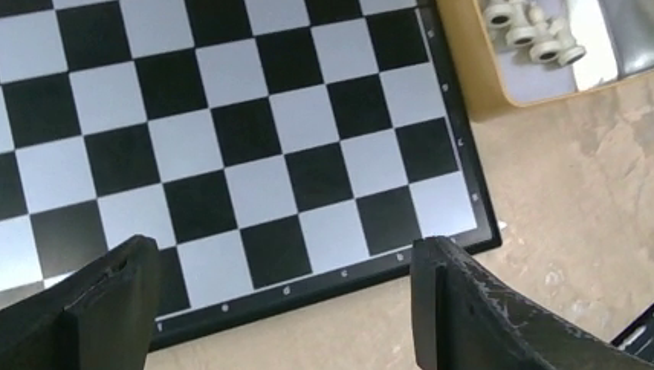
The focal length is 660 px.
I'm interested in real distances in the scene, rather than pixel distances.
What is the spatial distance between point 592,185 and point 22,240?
321mm

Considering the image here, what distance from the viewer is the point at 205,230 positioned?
1.081 feet

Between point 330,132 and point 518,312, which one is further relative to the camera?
point 330,132

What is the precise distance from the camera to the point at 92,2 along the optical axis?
12.74 inches

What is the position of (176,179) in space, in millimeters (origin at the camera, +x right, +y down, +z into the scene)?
(-75, -3, 328)

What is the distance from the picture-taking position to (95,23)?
323mm

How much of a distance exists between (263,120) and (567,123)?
19.2cm

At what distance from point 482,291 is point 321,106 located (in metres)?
0.249

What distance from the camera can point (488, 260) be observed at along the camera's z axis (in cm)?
38.3

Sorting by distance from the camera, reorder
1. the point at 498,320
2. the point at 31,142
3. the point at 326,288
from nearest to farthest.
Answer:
1. the point at 498,320
2. the point at 31,142
3. the point at 326,288

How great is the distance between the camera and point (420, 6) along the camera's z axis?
368mm

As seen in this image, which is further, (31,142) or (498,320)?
(31,142)

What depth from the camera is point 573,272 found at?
39.7 centimetres

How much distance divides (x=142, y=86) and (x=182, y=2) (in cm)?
4.9

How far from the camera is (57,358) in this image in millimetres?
91

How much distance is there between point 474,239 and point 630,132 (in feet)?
0.451

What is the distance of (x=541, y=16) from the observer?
1.287 ft

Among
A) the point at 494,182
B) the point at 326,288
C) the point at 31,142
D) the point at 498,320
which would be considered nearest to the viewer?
the point at 498,320

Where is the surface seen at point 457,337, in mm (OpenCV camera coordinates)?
(22, 26, 115)

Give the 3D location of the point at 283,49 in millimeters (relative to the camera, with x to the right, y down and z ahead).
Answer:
(-23, -72, 346)

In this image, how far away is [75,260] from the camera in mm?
314

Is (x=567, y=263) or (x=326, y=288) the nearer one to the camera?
(x=326, y=288)

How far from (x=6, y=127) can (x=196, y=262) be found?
0.111 meters
